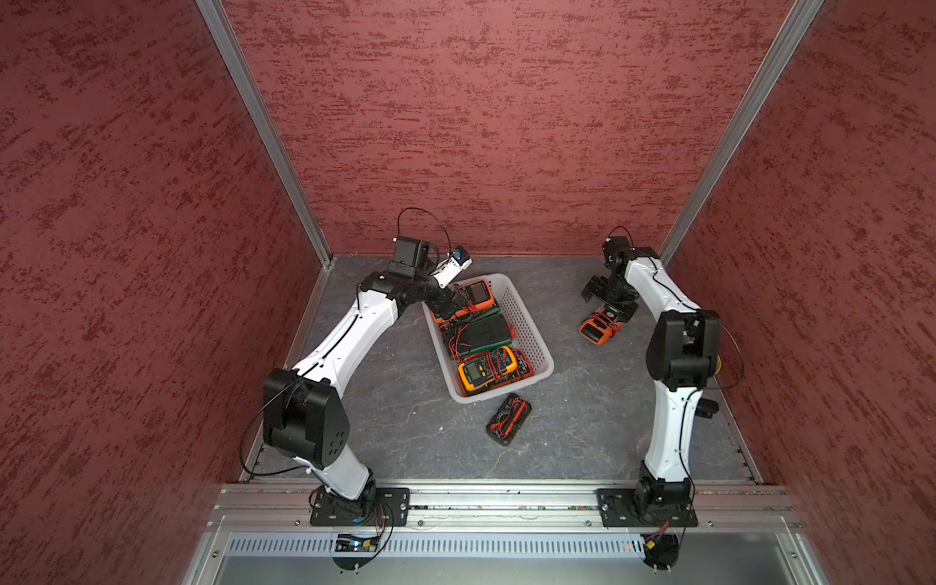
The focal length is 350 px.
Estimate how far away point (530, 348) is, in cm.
94.4
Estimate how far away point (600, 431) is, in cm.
86.3
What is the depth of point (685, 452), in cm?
63.6
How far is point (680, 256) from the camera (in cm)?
117.8
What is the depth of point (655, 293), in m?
0.65
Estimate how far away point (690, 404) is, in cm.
60.9
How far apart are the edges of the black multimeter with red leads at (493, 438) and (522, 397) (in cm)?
11.9
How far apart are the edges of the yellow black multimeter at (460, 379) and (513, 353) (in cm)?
14.6
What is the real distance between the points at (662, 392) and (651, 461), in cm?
15.9
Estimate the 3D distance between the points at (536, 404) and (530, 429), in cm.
6.5
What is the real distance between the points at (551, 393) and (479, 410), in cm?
19.3
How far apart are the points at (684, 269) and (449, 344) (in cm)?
79.0
